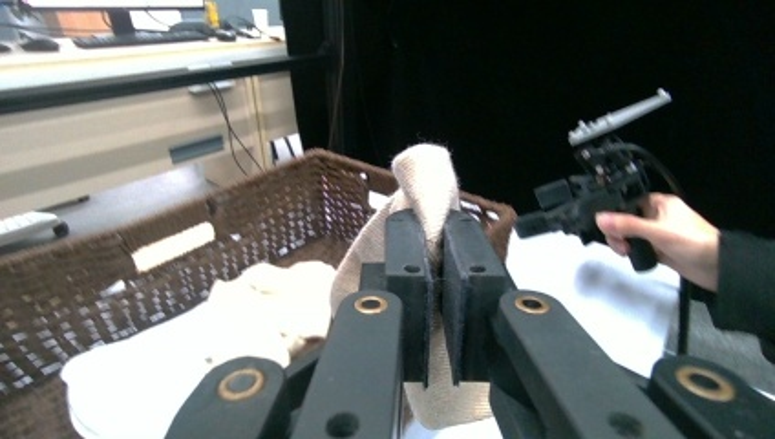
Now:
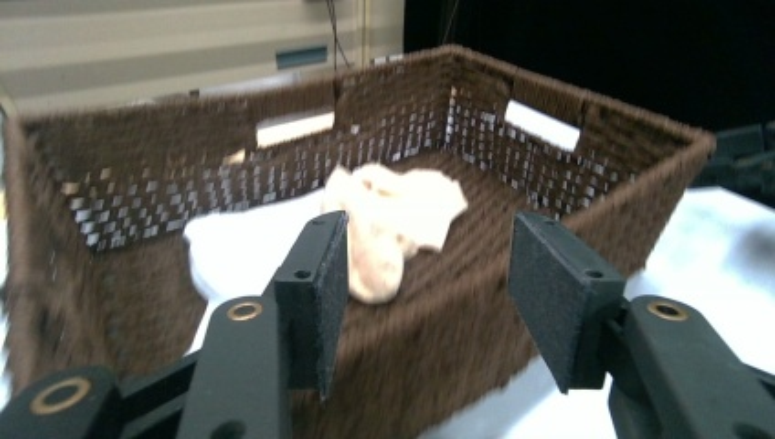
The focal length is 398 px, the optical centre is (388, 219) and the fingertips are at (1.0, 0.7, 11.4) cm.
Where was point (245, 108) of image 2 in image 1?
[119, 242]
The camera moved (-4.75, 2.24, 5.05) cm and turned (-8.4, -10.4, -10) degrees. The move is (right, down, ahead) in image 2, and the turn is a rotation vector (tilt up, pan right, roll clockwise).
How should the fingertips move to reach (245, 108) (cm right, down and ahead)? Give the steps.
Same point in image 1: (119, 242)
Lens distortion: small
Corrected for the turn = (119, 242) rotated by (8.4, 10.4, 10) degrees = (216, 147)
Shift in y = 147 - 108 = 39 px
Pixels from centre = 147 - 219 = -72 px
Depth = (focal length * move down - pixels from centre * move ahead) / shift = (398 * 2.24 - (-72) * 5.05) / 39 = (891.52 - (-363.6)) / 39 = 1255.12 / 39 = 32.2 cm
Right of the camera = (x - centre x) * depth / focal length = (245 - 388) * 32.2 / 398 = -11.6 cm
Down from the camera = (y - centre y) * depth / focal length = (108 - 219) * 32.2 / 398 = -9.0 cm
Offset = (right, down, depth) - fingertips = (-11.6, -9.0, 32.2) - (1.0, 0.7, 11.4) = (-12.6, -9.7, 20.8) cm
If I closed now, would that point be between the fingertips? no
